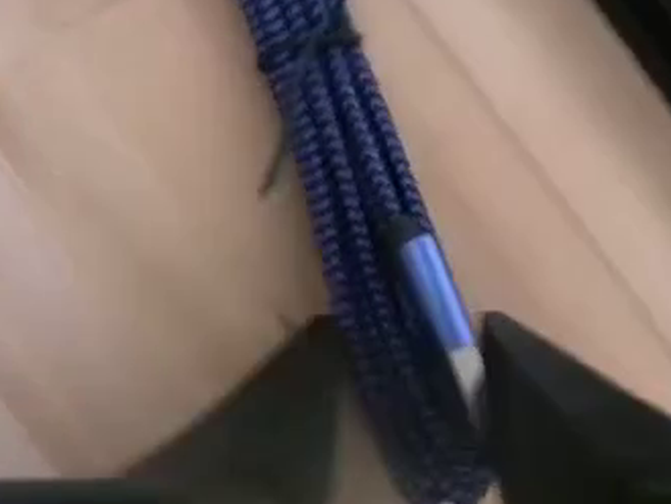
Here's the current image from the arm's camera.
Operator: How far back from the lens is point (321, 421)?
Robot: Maybe 8.1 centimetres.
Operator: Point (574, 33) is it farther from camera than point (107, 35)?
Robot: Yes
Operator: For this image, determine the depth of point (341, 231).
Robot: The camera is 10.3 centimetres from point (341, 231).
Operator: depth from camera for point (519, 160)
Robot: Estimated at 11.9 centimetres.
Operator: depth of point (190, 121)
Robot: It's roughly 10.5 centimetres from the lens.
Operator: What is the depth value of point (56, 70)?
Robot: Close to 10.0 centimetres.
